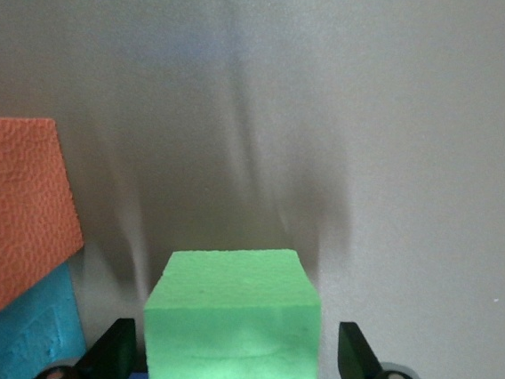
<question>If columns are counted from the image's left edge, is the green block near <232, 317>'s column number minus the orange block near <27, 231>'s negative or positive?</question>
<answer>positive</answer>
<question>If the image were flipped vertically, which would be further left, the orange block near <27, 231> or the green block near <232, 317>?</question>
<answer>the orange block</answer>
